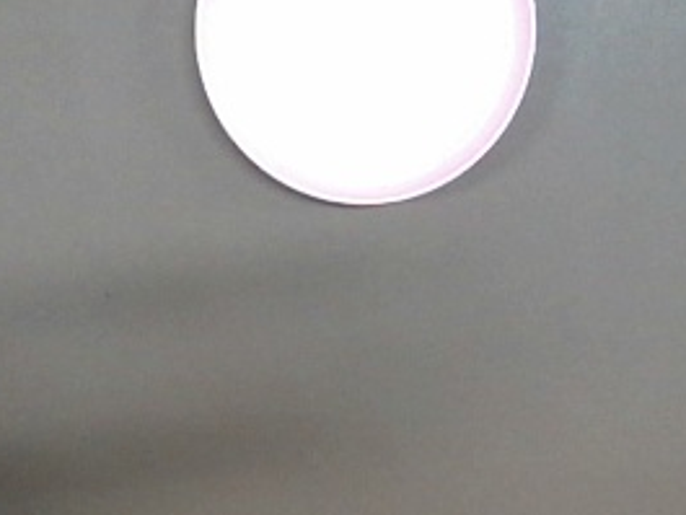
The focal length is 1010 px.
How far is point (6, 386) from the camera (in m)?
0.65
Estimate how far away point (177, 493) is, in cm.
66.8
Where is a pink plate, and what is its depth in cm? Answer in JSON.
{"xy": [366, 14], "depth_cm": 58.7}
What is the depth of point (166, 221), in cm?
62.6
